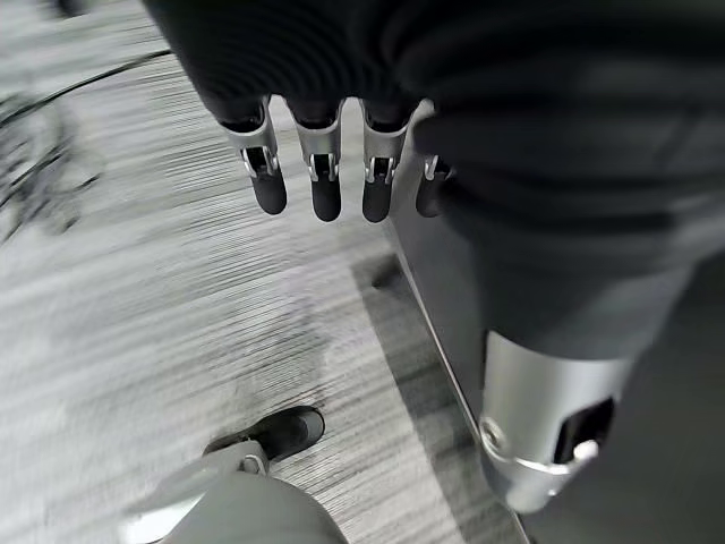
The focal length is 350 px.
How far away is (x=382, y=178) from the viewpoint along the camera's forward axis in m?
0.150

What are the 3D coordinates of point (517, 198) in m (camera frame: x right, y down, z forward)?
(0.026, -0.017, 0.063)

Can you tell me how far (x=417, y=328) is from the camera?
66.4 centimetres

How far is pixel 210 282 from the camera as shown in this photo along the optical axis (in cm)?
62.6

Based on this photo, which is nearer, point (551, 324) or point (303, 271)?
point (551, 324)

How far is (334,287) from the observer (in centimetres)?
65.8

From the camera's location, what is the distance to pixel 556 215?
60 millimetres

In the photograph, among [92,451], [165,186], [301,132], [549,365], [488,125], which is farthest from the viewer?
[165,186]

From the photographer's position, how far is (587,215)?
0.057 meters

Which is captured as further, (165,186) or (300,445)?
(165,186)

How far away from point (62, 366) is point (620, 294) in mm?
735

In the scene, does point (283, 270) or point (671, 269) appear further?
point (283, 270)

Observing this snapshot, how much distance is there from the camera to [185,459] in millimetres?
553

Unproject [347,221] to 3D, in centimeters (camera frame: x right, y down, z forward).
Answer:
(-4.5, -14.0, 69.3)

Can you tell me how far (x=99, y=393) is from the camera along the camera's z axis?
560mm

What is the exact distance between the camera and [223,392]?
585 mm

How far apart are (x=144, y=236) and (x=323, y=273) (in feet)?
1.047

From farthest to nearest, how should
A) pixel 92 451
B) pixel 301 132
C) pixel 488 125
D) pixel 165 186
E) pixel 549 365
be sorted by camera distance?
1. pixel 165 186
2. pixel 92 451
3. pixel 301 132
4. pixel 549 365
5. pixel 488 125

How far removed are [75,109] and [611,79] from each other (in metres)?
0.923

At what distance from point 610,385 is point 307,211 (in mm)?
654

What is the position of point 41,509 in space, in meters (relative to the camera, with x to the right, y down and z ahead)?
(-0.481, 0.316, 0.515)

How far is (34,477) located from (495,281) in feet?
2.437

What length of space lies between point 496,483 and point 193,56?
0.436 feet
